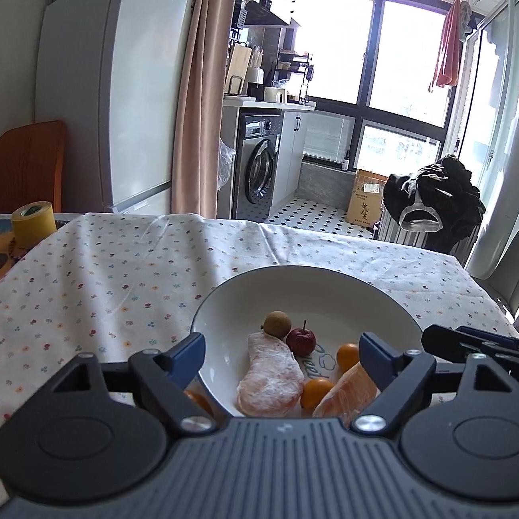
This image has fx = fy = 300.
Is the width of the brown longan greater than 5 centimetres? No.
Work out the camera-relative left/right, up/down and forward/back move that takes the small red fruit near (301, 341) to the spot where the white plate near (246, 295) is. 5 centimetres left, then 4 centimetres up, then 4 centimetres forward.
